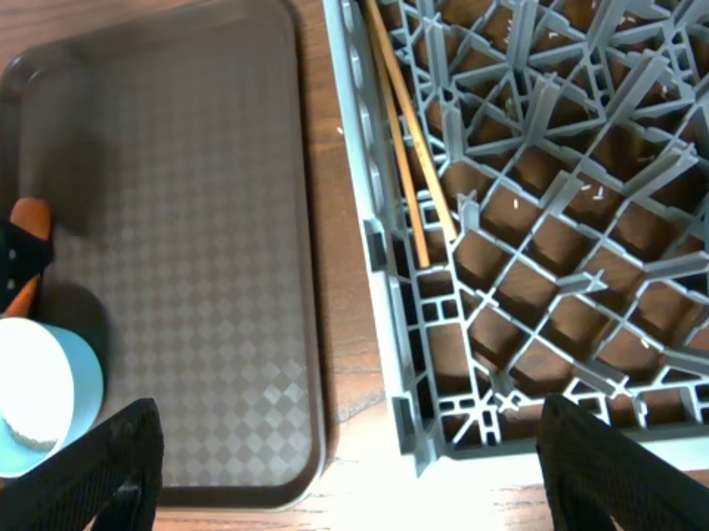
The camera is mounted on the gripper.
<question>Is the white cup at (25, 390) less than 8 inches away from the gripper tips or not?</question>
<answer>No</answer>
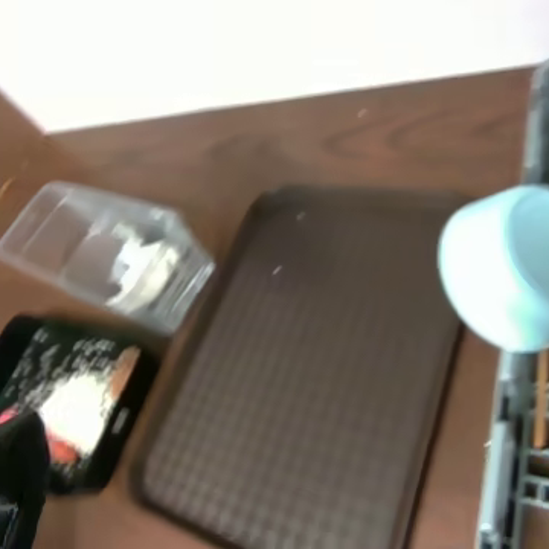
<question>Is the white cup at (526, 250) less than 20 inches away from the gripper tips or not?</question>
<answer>Yes</answer>
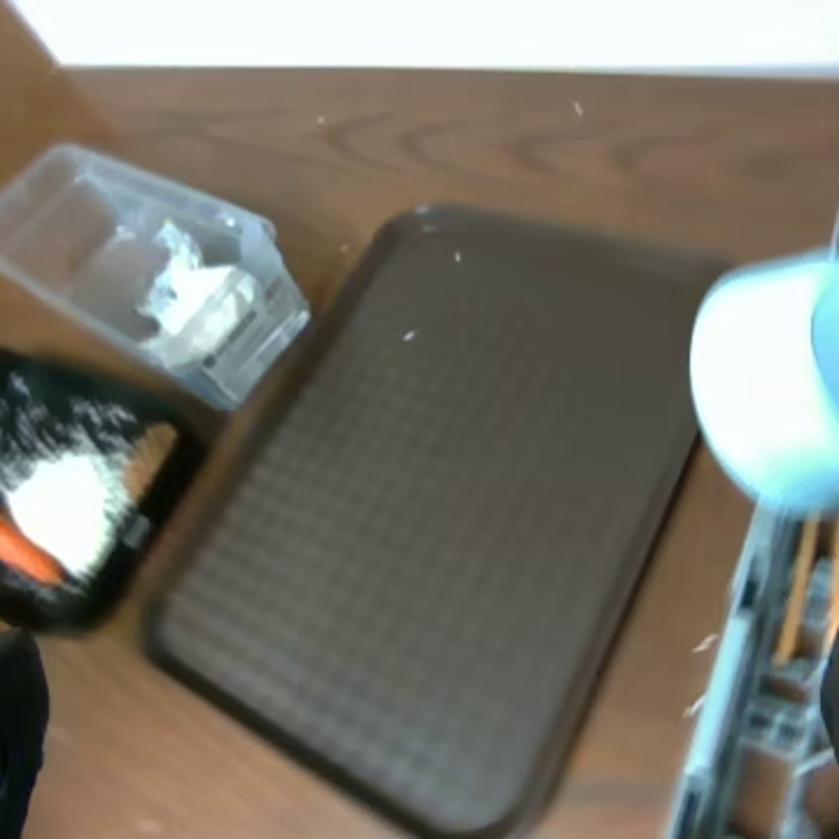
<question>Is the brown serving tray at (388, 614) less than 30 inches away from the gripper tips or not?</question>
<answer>Yes</answer>
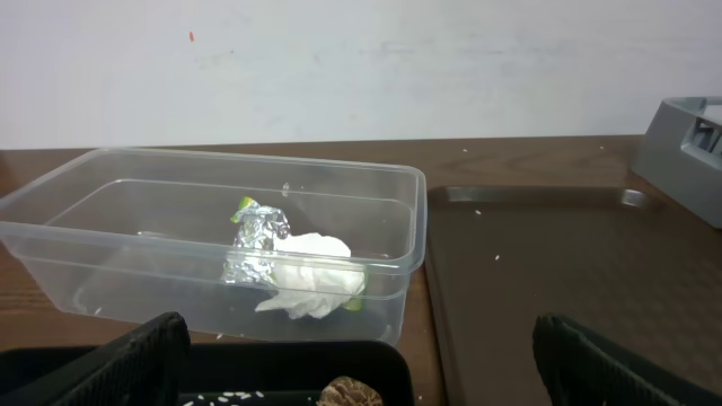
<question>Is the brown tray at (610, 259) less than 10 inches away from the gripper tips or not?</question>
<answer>No</answer>
